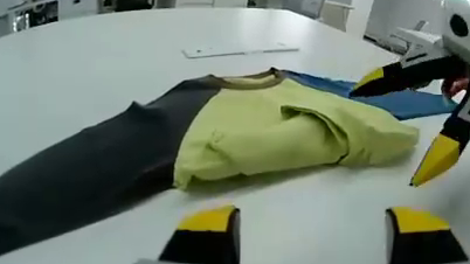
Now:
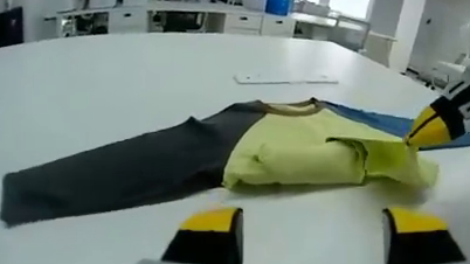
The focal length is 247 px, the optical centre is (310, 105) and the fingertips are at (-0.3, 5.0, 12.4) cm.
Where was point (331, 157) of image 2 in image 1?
[299, 136]
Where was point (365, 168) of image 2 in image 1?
[340, 147]
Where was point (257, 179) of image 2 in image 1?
[216, 173]
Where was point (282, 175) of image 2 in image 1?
[246, 164]
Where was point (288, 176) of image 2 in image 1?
[252, 165]
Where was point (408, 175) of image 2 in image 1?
[387, 150]
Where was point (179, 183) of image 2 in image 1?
[125, 190]
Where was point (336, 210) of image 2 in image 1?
[313, 197]
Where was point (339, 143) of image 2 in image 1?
[306, 118]
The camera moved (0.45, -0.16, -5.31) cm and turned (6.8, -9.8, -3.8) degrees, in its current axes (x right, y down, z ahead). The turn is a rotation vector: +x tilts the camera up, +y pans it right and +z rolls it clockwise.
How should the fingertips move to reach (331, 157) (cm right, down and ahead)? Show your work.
Same point in image 1: (299, 136)
Lens distortion: small
Corrected for the turn = (299, 136) rotated by (-6.8, 9.8, 3.8) degrees = (339, 167)
Disparity in y = 167 - 157 = 10 px
Pixels from centre = 167 - 105 = 62 px
Depth = (focal length * move down - pixels from centre * move ahead) / disparity = (247 * (-0.16) - 62 * (-5.31)) / 10 = (-39.52 - (-329.22)) / 10 = 289.7 / 10 = 29.0 cm
Right of the camera = (x - centre x) * depth / focal length = (331 - 310) * 29.0 / 247 = 2.5 cm
Down from the camera = (y - centre y) * depth / focal length = (157 - 105) * 29.0 / 247 = 6.1 cm
Offset = (right, down, depth) - fingertips = (2.5, 6.1, 29.0) - (-0.3, 5.0, 12.4) = (2.8, 1.1, 16.6) cm
Between the fingers? no
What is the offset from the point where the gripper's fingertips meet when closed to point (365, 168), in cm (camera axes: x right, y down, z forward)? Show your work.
Same point in image 1: (340, 147)
Lens distortion: too large to triangulate
Depth by eye ≈ 31.0 cm
Right of the camera ≈ 7.2 cm
Down from the camera ≈ 8.2 cm
Offset = (right, down, depth) - fingertips = (7.2, 8.2, 31.0) - (-0.3, 5.0, 12.4) = (7.5, 3.2, 18.6) cm
Between the fingers? no
